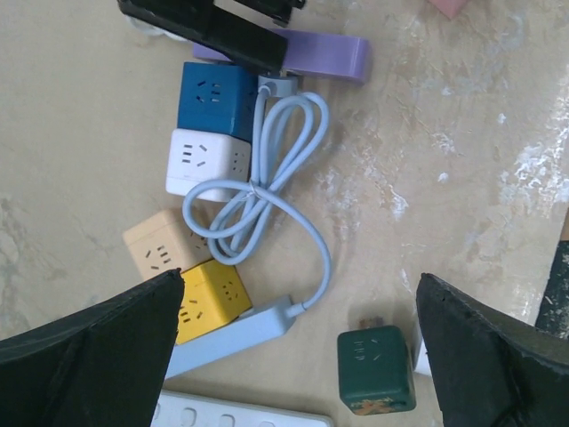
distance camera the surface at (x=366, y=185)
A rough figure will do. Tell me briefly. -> Measured from the camera, the surface at (x=366, y=185) is 36 centimetres away.
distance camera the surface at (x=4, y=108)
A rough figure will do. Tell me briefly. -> The range from the camera to the surface at (x=4, y=108) is 49 centimetres.
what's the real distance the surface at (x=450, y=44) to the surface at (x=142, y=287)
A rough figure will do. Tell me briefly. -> The surface at (x=450, y=44) and the surface at (x=142, y=287) sit about 33 centimetres from each other.
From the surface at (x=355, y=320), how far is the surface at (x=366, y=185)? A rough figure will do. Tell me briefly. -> As the crow flies, the surface at (x=355, y=320) to the surface at (x=366, y=185) is 13 centimetres.
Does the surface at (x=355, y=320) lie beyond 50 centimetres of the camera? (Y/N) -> N.
